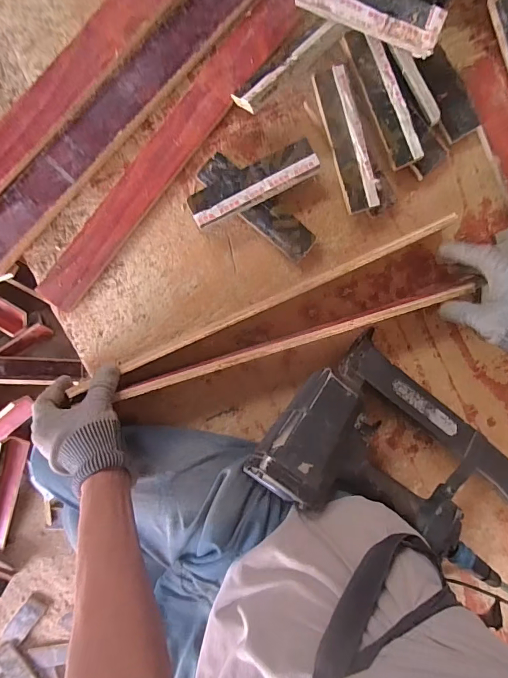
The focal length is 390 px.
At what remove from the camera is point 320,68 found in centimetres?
48.5

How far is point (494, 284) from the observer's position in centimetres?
41.6

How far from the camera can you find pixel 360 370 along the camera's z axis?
1.568ft

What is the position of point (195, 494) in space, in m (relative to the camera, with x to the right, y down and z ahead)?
(-0.066, 0.180, 0.452)

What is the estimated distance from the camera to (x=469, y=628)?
1.015 feet

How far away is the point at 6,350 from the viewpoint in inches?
44.26

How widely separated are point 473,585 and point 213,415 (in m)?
0.460

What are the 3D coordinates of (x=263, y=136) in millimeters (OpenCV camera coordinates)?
(14, -251, 501)

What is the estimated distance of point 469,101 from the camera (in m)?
0.480

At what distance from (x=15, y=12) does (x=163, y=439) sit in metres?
0.538

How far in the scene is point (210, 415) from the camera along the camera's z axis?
1.773 feet

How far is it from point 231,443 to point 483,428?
354 mm

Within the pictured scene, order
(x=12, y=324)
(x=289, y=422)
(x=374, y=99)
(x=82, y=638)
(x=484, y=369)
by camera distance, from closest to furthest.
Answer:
1. (x=82, y=638)
2. (x=289, y=422)
3. (x=374, y=99)
4. (x=484, y=369)
5. (x=12, y=324)

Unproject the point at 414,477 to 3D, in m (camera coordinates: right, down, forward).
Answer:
(0.229, 0.197, 0.537)

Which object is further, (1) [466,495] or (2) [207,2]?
(1) [466,495]

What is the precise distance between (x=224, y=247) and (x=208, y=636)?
443 mm

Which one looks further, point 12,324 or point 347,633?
point 12,324

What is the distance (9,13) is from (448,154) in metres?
0.553

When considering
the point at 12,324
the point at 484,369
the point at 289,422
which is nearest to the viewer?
the point at 289,422

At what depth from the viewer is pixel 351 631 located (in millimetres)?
319

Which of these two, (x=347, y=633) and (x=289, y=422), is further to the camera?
(x=289, y=422)

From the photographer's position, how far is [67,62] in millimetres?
466

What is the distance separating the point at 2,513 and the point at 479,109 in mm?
1454
